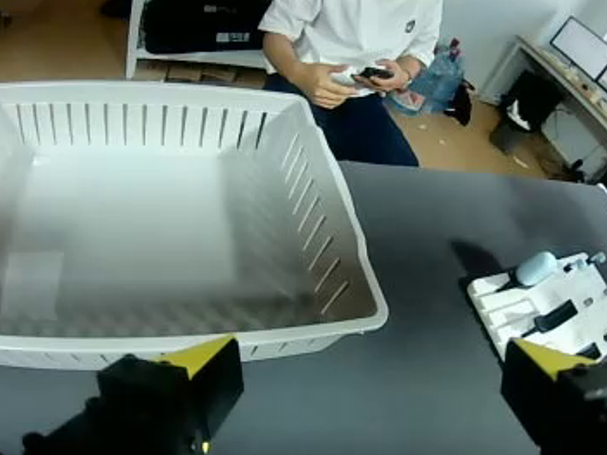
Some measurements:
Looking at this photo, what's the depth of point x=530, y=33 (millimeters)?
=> 2263 mm.
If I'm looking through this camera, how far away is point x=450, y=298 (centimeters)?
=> 33.9 cm from the camera.
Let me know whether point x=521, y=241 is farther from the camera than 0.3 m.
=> Yes
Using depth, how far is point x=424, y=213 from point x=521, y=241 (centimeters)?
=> Straight line: 16.3 cm.
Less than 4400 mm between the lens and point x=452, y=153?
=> Yes
